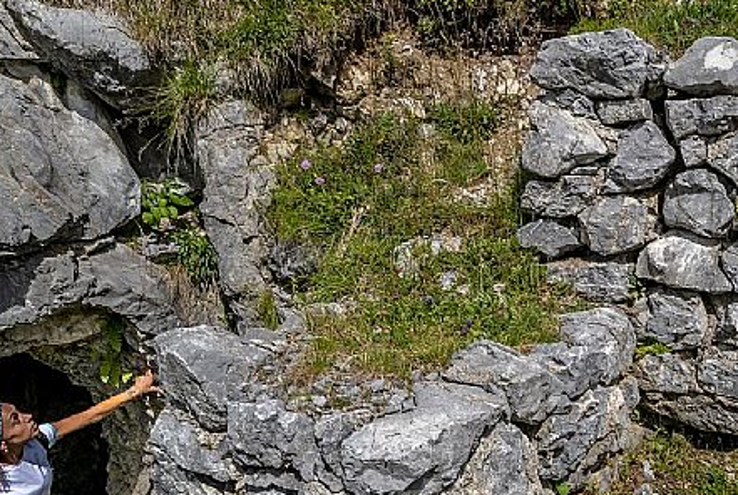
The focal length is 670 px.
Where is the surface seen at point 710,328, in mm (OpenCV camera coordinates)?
(2369, 574, 4370)

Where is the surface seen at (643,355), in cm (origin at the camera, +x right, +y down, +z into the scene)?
(197, 78, 454)

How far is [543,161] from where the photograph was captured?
4.67m

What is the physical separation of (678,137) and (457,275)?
174 centimetres

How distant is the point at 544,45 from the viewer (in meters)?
4.92

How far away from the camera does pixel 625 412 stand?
4.46 m

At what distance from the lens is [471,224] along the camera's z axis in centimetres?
506

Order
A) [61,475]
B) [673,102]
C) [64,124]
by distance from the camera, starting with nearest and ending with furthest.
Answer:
[673,102], [64,124], [61,475]

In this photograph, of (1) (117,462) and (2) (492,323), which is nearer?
(2) (492,323)

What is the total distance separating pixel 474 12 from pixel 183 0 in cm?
222

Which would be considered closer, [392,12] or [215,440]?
[215,440]

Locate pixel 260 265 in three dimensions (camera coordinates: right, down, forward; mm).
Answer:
(-814, 179, 5375)

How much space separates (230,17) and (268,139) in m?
0.92

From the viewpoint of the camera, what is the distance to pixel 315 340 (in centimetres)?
434

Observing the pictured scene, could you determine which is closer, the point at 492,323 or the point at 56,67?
the point at 492,323

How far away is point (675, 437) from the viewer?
14.8 ft

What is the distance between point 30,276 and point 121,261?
60 cm

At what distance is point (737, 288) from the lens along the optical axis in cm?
417

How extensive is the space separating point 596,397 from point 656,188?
152 cm

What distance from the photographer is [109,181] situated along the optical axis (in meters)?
5.36

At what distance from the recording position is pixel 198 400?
4303mm

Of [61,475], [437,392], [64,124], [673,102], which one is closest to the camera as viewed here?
[437,392]

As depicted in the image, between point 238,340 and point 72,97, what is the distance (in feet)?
7.83
